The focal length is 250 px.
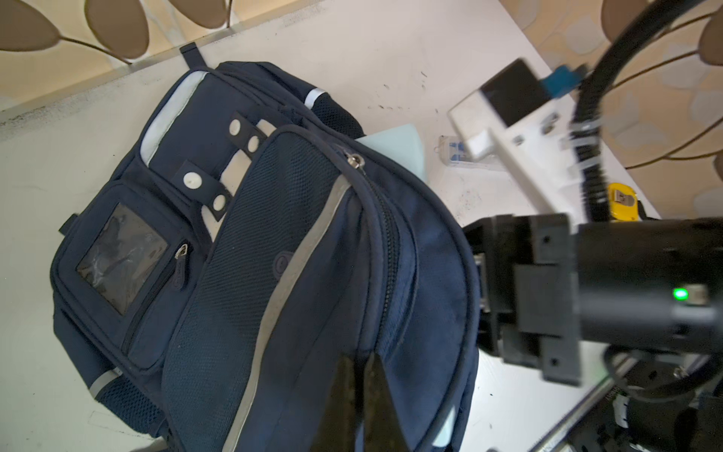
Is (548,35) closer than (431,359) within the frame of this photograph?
No

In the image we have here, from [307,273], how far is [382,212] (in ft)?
0.179

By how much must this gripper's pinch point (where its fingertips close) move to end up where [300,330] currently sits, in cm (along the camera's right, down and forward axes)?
(-3.1, 0.0, 3.8)

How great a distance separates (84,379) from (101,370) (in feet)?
0.058

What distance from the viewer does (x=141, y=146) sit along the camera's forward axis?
0.956ft

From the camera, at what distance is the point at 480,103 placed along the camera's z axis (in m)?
0.146

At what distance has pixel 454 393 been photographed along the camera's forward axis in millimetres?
105

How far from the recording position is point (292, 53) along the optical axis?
41.0 centimetres

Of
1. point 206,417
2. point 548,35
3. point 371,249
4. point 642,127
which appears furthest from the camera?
point 548,35

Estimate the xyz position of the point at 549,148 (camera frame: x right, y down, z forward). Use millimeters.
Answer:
(98, -38, 131)

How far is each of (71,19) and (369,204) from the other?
0.522 meters

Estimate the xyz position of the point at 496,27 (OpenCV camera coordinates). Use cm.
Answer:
(24.9, -34.1, 46.2)

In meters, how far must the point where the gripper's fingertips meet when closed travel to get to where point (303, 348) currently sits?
0.047

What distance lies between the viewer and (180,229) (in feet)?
0.894

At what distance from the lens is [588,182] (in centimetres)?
12.5

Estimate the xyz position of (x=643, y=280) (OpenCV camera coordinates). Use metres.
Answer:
(0.116, 0.021, 0.103)

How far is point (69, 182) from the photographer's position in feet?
1.108

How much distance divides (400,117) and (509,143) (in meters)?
0.290

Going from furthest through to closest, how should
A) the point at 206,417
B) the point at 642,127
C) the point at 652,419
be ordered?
the point at 642,127 → the point at 652,419 → the point at 206,417

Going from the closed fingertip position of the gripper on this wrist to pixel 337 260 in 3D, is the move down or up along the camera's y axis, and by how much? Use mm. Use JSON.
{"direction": "up", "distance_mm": 35}

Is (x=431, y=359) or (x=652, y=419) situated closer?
(x=431, y=359)

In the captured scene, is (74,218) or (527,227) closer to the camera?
(527,227)

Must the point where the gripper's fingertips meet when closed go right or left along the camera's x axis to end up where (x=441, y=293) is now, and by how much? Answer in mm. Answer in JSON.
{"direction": "right", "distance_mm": 39}

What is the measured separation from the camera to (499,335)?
0.126 m

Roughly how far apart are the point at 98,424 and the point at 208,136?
327mm

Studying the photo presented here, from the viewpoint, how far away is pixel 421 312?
117mm

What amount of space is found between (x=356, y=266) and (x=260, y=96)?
25.3 centimetres
